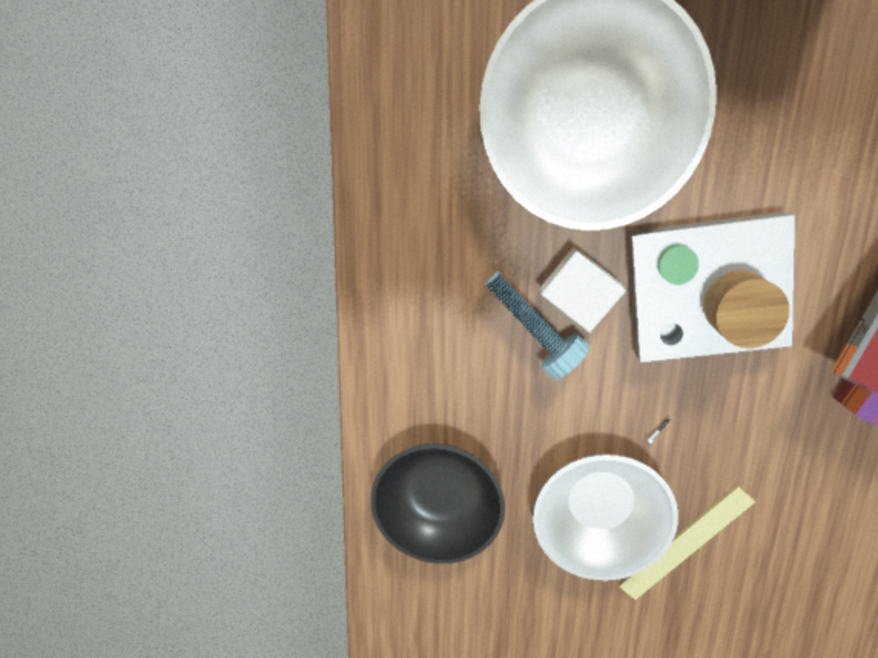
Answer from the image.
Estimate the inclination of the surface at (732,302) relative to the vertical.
89 deg
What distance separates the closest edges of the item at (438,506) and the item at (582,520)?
0.7 inches
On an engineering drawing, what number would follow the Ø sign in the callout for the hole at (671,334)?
0.5 inches
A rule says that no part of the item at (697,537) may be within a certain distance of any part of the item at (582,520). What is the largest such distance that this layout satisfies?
0.8 inches
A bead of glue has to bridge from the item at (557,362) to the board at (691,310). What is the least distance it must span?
1.1 inches
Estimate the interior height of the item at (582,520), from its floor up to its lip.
0.9 inches
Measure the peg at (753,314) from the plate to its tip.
1.1 inches
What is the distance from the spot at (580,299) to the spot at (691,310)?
2.4 inches
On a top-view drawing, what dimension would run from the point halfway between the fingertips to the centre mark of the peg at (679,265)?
4.8 inches
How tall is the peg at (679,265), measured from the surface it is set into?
0.3 inches
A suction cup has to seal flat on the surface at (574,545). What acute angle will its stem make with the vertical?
44 deg
